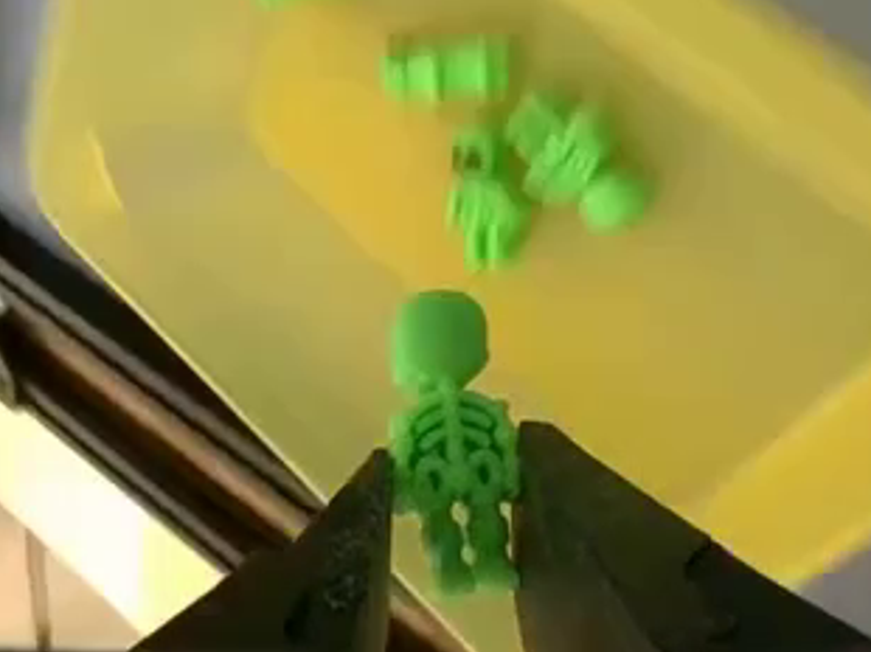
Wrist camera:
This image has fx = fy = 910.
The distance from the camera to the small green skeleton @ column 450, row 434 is 10 cm.
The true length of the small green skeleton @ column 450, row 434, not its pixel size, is 3 cm.
